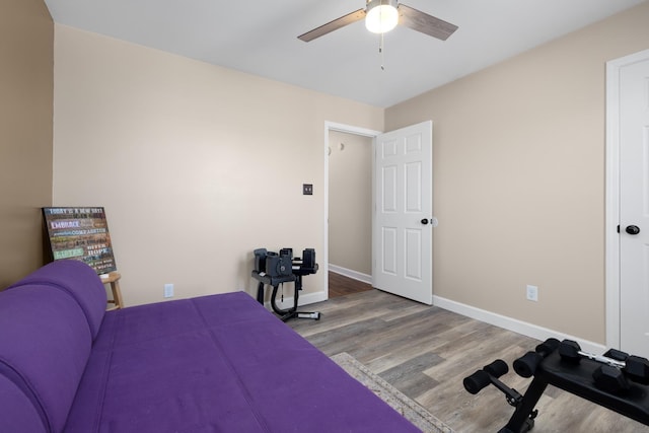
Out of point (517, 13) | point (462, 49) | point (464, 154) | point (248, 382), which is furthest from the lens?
point (464, 154)

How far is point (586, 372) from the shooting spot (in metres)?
1.25

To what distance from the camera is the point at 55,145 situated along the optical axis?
222 cm

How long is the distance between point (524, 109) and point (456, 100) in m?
0.72

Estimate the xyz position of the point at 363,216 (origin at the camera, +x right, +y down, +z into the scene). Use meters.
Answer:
(0.61, 0.00, 4.61)

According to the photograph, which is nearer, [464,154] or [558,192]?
[558,192]

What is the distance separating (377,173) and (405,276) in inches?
54.9

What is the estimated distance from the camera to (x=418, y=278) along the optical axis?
137 inches

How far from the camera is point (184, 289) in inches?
107

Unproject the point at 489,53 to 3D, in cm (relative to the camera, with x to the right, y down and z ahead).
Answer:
(148, -147, 263)

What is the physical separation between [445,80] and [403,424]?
131 inches

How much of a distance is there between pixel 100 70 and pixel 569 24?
146 inches

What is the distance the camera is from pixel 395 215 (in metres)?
3.74

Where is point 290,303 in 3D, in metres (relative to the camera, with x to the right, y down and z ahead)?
(-0.39, 0.99, 3.32)

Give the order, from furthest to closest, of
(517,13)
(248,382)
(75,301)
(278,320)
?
(517,13), (278,320), (75,301), (248,382)

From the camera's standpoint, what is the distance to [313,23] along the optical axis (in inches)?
87.3

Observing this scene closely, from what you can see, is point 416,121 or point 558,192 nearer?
point 558,192

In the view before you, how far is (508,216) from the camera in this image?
2768mm

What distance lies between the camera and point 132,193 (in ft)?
8.20

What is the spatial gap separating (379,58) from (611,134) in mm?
1913

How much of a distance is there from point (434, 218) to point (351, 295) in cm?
143

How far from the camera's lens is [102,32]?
234cm

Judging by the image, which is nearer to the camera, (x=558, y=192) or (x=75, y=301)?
(x=75, y=301)
